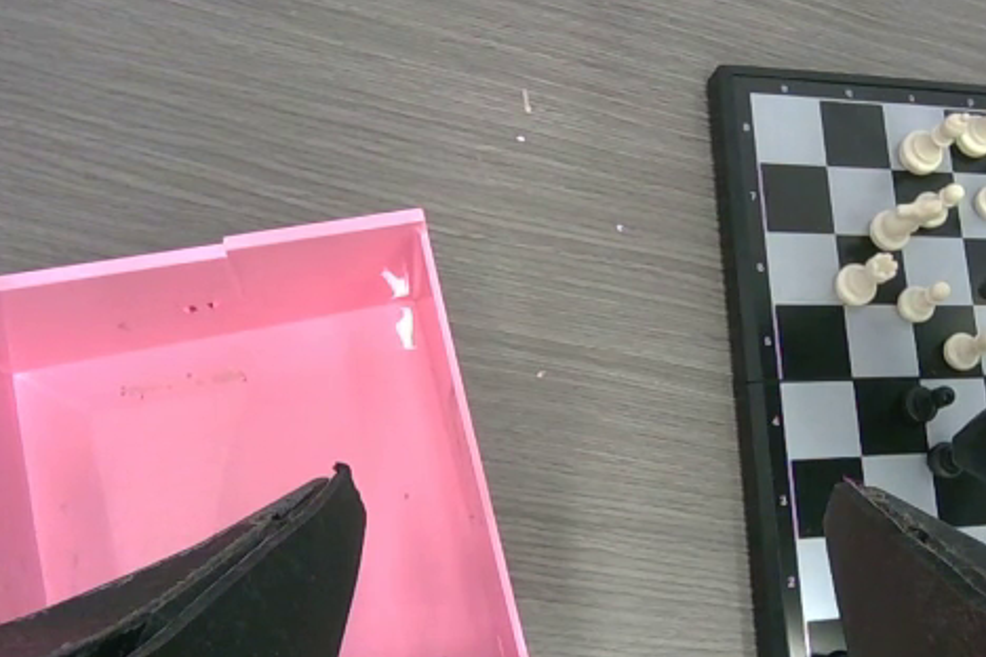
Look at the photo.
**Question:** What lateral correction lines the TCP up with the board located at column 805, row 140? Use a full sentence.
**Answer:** The side-to-side move that centers the gripper on the board is 8.8 centimeters to the right.

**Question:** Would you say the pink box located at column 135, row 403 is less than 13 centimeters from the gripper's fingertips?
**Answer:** no

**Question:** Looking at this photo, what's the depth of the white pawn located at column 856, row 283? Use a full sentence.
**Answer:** As far as I can tell, the white pawn located at column 856, row 283 is 34.5 centimeters from the camera.

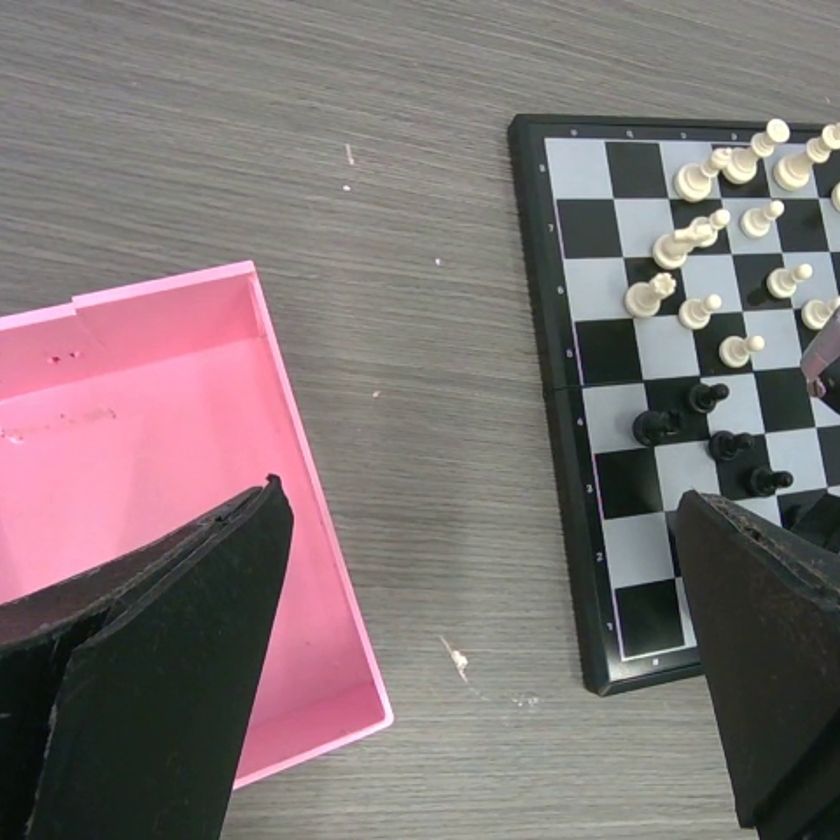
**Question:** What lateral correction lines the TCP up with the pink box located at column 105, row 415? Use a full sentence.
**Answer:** The side-to-side move that centers the gripper on the pink box is 16.1 centimeters to the left.

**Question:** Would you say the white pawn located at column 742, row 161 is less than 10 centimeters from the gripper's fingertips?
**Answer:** no

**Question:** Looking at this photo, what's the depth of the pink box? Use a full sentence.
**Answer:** As far as I can tell, the pink box is 28.5 centimeters from the camera.

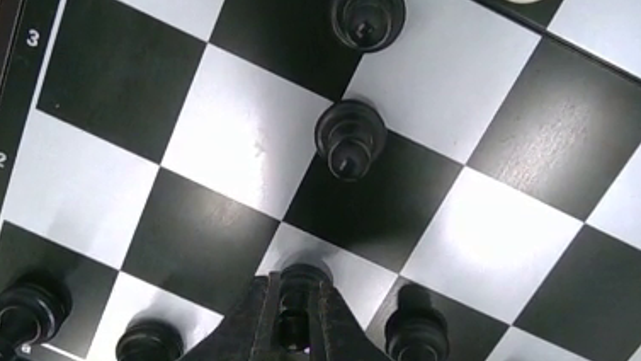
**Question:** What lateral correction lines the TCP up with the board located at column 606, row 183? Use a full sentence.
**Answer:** The side-to-side move that centers the gripper on the board is 7.0 centimeters to the right.

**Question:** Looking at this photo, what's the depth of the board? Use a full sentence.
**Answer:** As far as I can tell, the board is 14.9 centimeters from the camera.

